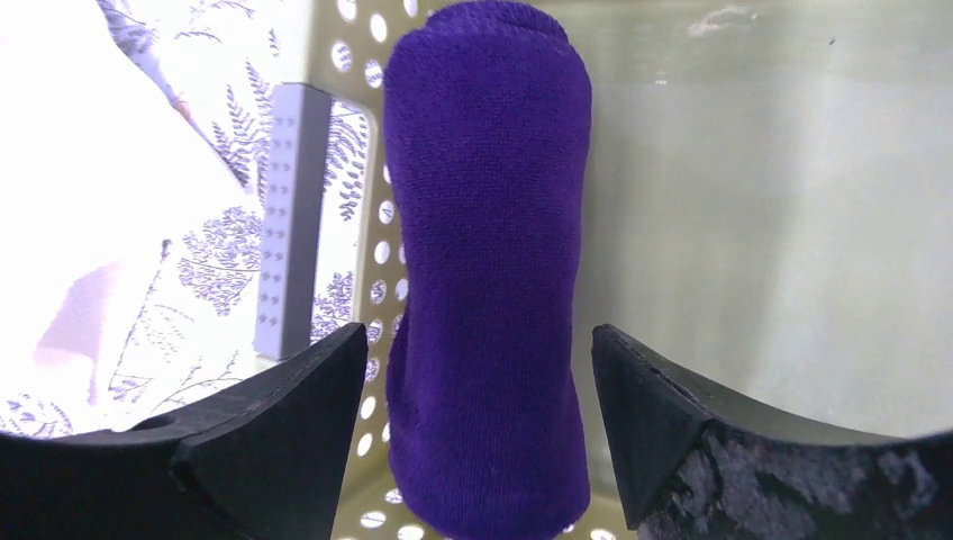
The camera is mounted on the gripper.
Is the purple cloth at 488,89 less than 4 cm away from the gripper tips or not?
no

